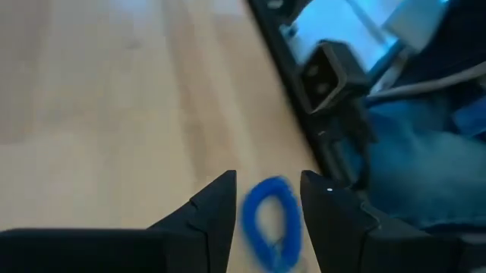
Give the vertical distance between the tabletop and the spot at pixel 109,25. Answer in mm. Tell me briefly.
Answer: The spot at pixel 109,25 is 0 mm above the tabletop.
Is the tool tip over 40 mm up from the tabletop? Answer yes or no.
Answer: Yes.
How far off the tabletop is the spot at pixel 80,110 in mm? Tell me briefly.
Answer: Measured up from the tabletop, the spot at pixel 80,110 is at 0 mm.
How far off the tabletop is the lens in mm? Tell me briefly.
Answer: The lens's height over the tabletop is 157 mm.
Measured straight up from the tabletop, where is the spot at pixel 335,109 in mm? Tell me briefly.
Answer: Relative to the tabletop, the height of the spot at pixel 335,109 is 31 mm.
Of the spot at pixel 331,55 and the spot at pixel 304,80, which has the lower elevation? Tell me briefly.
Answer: The one that's lower is the spot at pixel 304,80.
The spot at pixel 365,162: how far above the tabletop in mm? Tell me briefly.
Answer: Measured up from the tabletop, the spot at pixel 365,162 is at 23 mm.
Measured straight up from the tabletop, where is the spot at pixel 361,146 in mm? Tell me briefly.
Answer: Relative to the tabletop, the height of the spot at pixel 361,146 is 29 mm.
